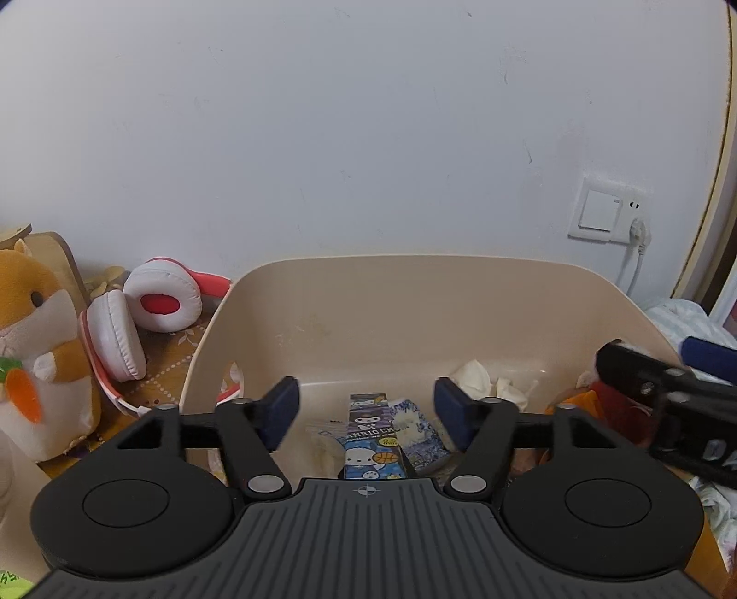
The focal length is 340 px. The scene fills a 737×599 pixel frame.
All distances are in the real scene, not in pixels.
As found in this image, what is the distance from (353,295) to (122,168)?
267mm

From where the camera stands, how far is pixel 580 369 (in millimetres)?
263

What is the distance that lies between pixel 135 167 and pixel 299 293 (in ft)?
0.73

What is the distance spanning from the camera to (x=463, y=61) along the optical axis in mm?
255

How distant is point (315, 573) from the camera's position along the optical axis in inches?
1.55

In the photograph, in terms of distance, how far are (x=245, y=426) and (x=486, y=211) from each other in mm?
341

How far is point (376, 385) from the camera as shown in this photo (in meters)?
0.28

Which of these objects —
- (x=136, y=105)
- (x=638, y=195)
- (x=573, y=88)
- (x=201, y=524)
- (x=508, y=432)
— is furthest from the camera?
(x=638, y=195)

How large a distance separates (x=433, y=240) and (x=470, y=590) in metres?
0.35

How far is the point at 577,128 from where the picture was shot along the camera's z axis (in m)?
0.30

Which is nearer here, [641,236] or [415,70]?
[415,70]

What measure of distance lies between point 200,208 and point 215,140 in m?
0.07

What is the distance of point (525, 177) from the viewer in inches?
13.12

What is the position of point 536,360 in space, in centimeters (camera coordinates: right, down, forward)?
(16.0, 5.4, 29.6)

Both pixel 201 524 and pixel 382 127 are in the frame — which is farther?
pixel 382 127

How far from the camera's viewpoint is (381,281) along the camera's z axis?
0.796 feet

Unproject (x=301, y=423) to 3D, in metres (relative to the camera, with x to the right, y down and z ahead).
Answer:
(-0.052, 0.093, 0.255)

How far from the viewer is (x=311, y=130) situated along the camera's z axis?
0.28 metres

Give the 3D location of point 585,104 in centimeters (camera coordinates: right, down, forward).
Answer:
(24.7, -22.7, 28.4)

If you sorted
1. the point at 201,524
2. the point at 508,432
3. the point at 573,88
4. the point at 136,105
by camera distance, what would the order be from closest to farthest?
1. the point at 201,524
2. the point at 508,432
3. the point at 136,105
4. the point at 573,88

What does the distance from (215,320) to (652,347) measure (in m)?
0.29

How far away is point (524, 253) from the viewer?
0.39 m

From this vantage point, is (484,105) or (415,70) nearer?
(415,70)
